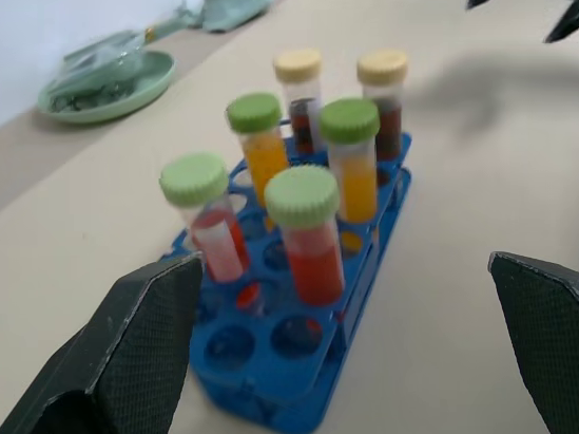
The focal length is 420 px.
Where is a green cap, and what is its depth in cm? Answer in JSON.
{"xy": [302, 194], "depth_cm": 18.7}
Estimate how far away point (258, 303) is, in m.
0.235
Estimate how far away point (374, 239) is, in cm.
27.8
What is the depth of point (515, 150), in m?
0.374
